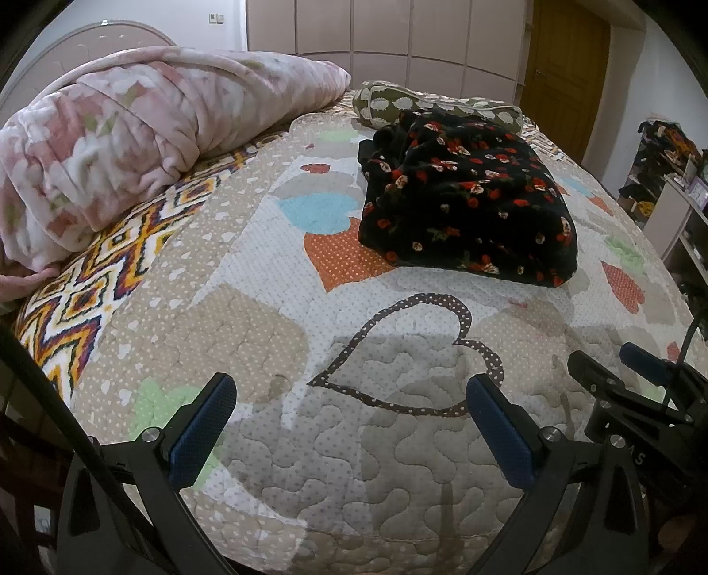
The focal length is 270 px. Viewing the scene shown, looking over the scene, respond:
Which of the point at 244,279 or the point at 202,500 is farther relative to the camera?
the point at 244,279

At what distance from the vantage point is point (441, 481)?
11.9 cm

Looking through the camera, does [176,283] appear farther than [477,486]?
Yes

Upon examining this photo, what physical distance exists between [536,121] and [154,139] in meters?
3.16

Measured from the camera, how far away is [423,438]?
137 millimetres

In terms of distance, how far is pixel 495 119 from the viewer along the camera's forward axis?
0.47m

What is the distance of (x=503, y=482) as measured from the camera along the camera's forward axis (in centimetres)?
11.3

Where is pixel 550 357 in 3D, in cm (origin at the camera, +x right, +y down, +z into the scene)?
(15.6, 4.7, 16.9)

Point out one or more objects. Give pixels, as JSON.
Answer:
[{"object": "rolled pink floral blanket", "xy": [110, 150]}]

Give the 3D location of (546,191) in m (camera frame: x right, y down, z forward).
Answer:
(0.177, -0.095, 0.187)

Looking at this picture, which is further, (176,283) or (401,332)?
(176,283)

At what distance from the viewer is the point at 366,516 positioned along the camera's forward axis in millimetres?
108

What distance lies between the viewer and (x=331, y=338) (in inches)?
7.28

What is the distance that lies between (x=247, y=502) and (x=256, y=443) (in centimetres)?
3.7

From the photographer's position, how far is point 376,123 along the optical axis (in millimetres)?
500

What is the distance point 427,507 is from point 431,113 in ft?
1.25

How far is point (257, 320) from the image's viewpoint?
19.3 centimetres

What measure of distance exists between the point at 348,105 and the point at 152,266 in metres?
0.84
